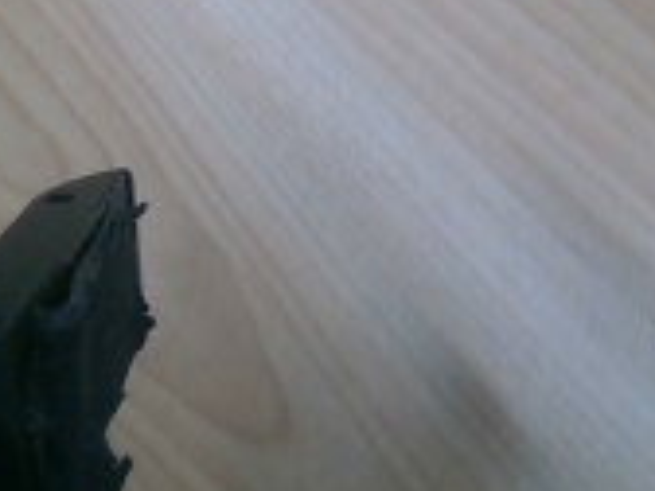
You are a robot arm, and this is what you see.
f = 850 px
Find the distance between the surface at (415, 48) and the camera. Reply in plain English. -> The z-distance from the camera to the surface at (415, 48) is 150 millimetres.
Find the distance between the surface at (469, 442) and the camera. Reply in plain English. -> The z-distance from the camera to the surface at (469, 442) is 128 millimetres.
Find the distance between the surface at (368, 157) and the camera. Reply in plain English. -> The z-distance from the camera to the surface at (368, 157) is 142 millimetres.
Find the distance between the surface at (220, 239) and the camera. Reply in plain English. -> The z-distance from the camera to the surface at (220, 239) is 134 millimetres.
